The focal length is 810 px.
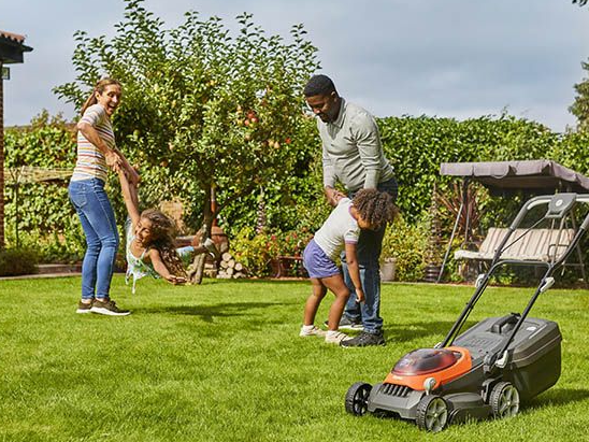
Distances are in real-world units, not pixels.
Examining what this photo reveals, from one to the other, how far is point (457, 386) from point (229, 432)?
3.35ft

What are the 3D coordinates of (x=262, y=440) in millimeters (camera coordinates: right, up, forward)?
(-123, -847, 3140)

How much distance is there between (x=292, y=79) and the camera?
1102 cm

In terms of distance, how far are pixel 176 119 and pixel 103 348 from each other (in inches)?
241

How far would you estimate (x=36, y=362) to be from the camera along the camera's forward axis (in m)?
4.53

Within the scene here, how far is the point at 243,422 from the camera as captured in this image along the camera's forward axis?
3411 mm

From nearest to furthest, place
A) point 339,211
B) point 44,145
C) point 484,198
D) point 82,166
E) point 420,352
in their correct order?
point 420,352, point 339,211, point 82,166, point 484,198, point 44,145

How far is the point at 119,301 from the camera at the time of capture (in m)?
7.83

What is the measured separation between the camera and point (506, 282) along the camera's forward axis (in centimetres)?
1240

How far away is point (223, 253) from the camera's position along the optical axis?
13080mm

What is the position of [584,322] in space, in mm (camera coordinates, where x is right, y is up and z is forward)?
(2471, -861, 6936)

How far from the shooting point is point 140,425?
3.29m

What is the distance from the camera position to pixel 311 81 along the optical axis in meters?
5.68

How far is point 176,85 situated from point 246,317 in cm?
501

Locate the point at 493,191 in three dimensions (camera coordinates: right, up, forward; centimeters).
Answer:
(323, 47, 1314)

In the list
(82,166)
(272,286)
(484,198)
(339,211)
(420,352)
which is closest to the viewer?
(420,352)

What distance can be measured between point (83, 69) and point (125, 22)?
2.74 feet

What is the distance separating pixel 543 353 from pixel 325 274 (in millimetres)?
1960

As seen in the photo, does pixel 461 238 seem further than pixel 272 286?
Yes

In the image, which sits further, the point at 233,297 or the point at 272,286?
the point at 272,286

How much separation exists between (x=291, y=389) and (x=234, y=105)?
287 inches

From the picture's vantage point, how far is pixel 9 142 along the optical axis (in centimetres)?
1596
